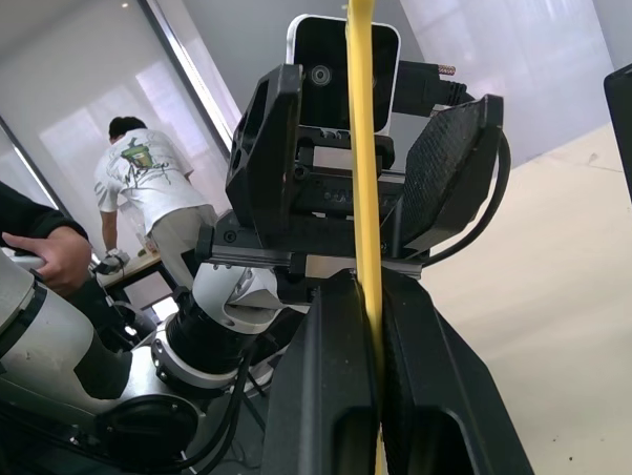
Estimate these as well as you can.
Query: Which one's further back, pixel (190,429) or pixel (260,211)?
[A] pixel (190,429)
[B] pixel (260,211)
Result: A
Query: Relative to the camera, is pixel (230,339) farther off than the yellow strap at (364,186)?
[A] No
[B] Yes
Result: B
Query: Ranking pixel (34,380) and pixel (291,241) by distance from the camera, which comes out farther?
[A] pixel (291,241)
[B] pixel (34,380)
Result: B
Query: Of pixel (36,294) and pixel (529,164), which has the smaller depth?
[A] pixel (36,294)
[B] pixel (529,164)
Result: A
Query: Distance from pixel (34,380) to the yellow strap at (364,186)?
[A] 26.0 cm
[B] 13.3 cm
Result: A
